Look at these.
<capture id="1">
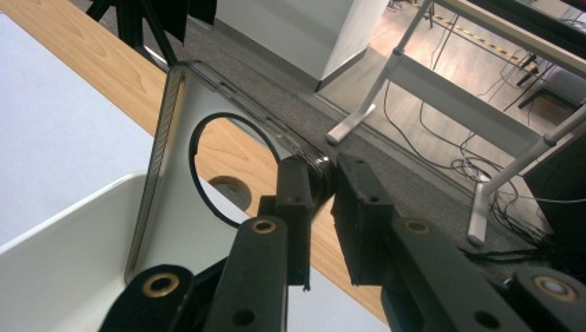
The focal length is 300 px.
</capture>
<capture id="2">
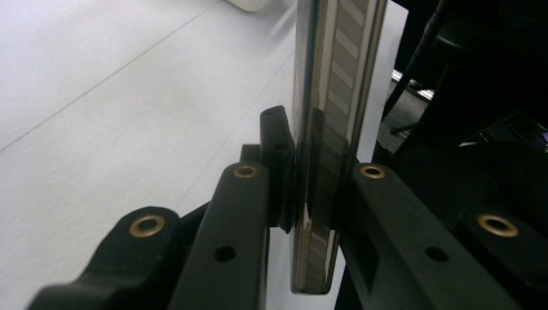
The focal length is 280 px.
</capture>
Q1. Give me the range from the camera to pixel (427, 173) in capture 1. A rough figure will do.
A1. That's 5 feet.

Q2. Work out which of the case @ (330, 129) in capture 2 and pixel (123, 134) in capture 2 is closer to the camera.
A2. Going with the case @ (330, 129) in capture 2.

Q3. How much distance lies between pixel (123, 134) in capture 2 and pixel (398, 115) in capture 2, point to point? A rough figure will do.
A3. Approximately 4 feet.

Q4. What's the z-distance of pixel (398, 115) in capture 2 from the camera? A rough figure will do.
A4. Approximately 4 feet.

